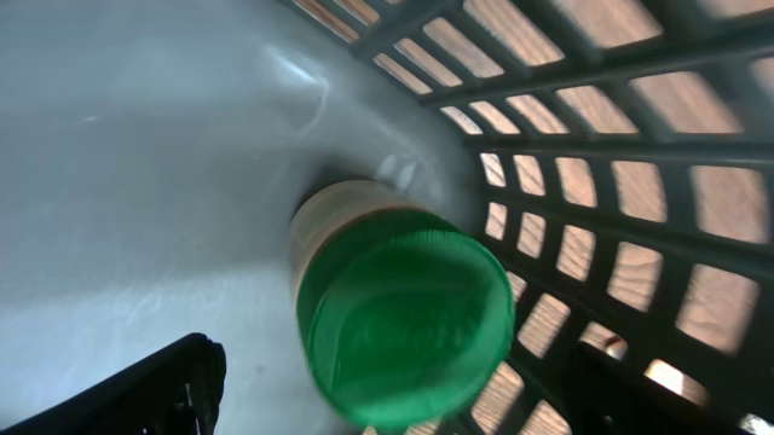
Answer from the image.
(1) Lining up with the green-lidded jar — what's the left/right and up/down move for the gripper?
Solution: right by 0.5 centimeters / up by 0.4 centimeters
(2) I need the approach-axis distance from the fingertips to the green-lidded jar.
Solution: 1.6 centimeters
